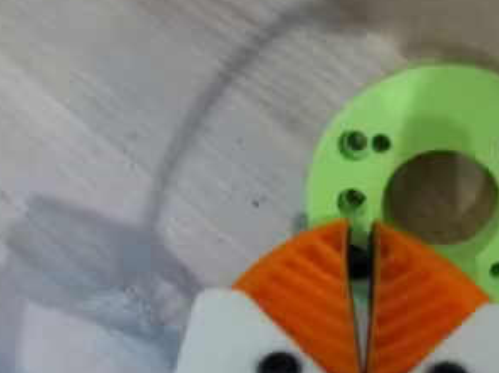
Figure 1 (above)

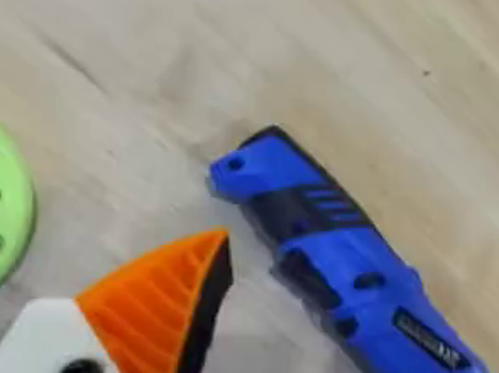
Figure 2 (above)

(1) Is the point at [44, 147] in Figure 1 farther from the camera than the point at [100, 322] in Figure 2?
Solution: yes
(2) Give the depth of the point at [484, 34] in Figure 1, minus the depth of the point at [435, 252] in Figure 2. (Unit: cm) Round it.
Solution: -16 cm
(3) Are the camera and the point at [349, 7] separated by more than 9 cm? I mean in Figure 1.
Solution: yes
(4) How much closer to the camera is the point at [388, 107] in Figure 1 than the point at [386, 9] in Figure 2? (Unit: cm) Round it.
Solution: 19 cm
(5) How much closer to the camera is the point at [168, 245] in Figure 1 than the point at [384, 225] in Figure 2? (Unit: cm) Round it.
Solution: 10 cm
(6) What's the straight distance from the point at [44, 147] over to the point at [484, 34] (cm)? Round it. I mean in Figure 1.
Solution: 16 cm
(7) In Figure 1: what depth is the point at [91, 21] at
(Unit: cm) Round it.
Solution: 23 cm
